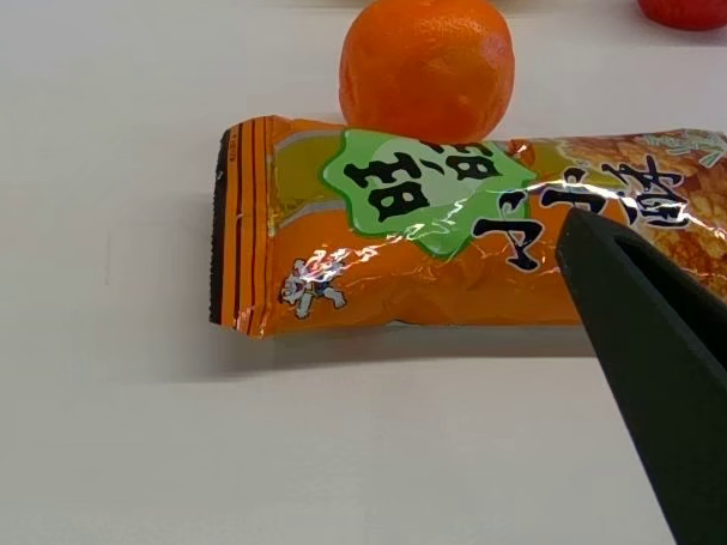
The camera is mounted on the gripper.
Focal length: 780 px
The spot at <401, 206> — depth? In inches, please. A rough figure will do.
11 inches
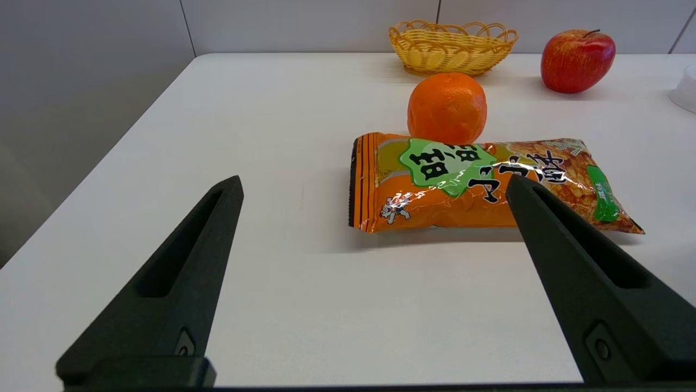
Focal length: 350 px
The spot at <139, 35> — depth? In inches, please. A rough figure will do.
22 inches
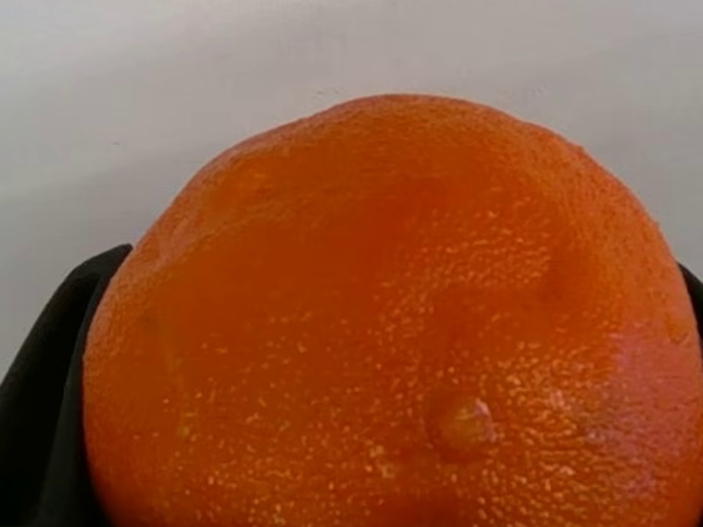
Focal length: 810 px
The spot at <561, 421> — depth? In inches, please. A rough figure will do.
3 inches
